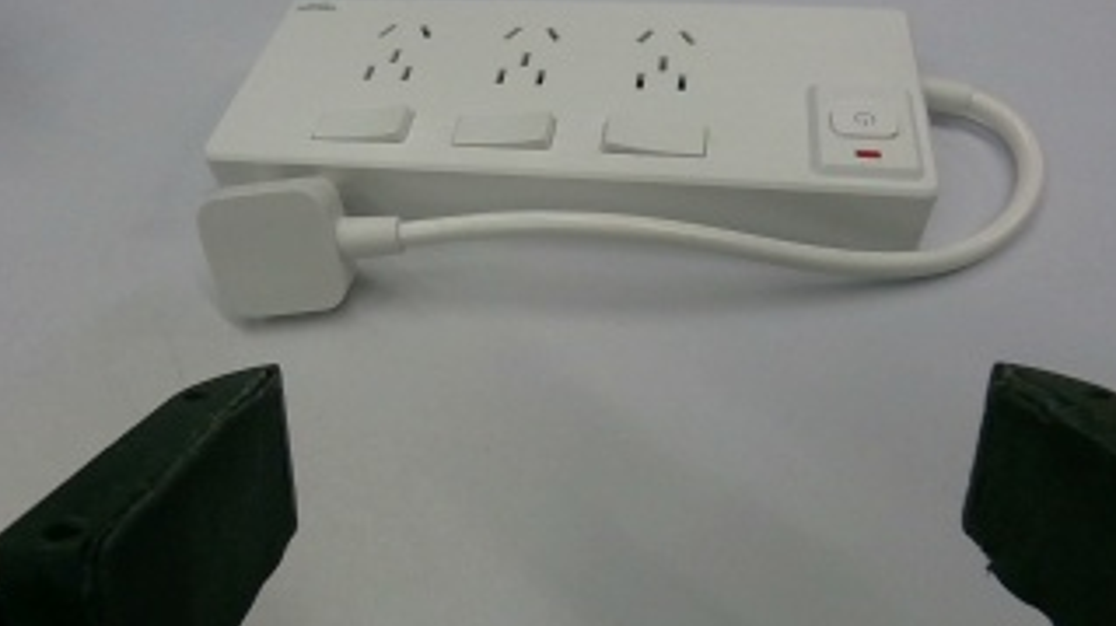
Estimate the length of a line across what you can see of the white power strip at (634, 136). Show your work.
Actual size ~ 25.0 cm
Opposite edges: (210, 163), (1017, 113)
Size in the image = sqrt((1017 - 210)**2 + (163 - 113)**2) = 809 px
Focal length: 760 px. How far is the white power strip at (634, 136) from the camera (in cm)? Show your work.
Distance = focal length * actual size / size in the image = 760 * 25.0 / 809 = 23.5 cm
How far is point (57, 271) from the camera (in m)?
0.240
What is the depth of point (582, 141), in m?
0.219
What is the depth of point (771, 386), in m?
0.198
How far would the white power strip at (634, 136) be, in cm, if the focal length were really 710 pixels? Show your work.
Distance = focal length * actual size / size in the image = 710 * 25.0 / 809 = 21.9 cm
